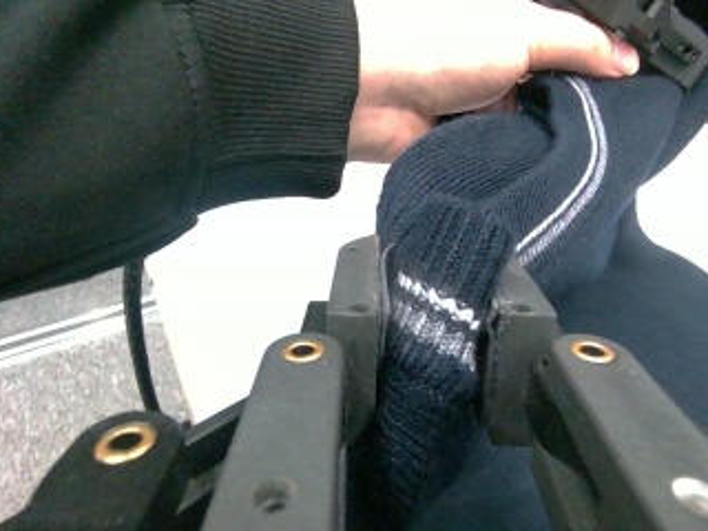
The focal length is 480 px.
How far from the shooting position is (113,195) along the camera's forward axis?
0.125m

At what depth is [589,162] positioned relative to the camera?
6.72 inches

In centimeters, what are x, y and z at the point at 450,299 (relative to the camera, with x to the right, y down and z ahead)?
(1.8, 0.6, 8.7)

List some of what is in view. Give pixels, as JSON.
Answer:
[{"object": "garment", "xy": [532, 167]}]

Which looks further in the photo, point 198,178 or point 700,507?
point 198,178

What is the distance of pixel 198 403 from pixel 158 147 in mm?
147

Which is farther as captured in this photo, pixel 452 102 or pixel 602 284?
pixel 602 284

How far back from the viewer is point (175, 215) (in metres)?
0.145

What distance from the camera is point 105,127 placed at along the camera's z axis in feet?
0.386

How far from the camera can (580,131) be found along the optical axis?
0.177 metres

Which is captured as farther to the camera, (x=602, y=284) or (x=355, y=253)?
(x=602, y=284)

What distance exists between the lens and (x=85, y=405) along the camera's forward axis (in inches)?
38.12

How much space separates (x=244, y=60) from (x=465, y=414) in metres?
0.110

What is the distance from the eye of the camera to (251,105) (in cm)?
14.2

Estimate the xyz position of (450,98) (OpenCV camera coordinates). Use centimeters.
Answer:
(3.8, -6.6, 18.8)

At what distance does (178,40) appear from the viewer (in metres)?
0.123

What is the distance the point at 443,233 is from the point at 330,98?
0.083 m

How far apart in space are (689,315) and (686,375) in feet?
0.149
